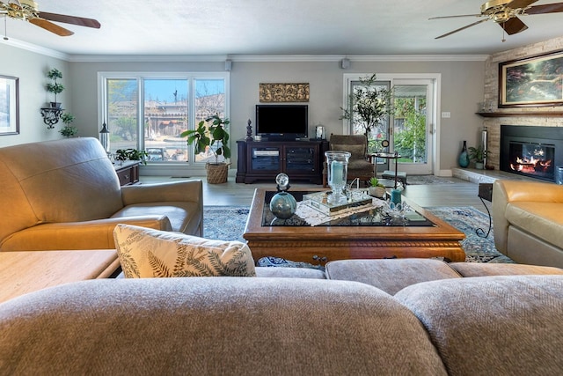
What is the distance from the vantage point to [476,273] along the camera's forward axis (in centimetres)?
162

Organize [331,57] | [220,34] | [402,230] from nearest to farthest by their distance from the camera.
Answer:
[402,230] < [220,34] < [331,57]

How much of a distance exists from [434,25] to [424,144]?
315 cm

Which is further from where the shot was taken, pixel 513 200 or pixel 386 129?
pixel 386 129

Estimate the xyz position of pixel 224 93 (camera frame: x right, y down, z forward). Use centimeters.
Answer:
(-112, -185, 759)

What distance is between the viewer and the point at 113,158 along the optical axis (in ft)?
22.3

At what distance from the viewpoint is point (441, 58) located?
292 inches

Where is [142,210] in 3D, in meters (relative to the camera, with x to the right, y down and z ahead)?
(-0.96, 0.16, 2.66)

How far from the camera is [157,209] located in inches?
105

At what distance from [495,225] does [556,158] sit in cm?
389

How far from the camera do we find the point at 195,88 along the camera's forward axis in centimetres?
769

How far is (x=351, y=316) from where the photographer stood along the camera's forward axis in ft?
2.10

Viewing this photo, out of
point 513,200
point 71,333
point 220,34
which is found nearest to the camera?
point 71,333

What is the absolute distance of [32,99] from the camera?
6.55m

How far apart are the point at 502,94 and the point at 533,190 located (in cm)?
479

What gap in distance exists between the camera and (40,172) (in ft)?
7.09

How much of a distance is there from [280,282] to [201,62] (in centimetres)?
742

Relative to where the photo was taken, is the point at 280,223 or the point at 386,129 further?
the point at 386,129

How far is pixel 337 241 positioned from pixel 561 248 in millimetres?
1417

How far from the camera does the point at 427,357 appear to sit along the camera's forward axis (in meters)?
0.60

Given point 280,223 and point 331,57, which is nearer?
point 280,223

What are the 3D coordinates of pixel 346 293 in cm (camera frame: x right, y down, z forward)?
(12, 19, 70)

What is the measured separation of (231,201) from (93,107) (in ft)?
13.8
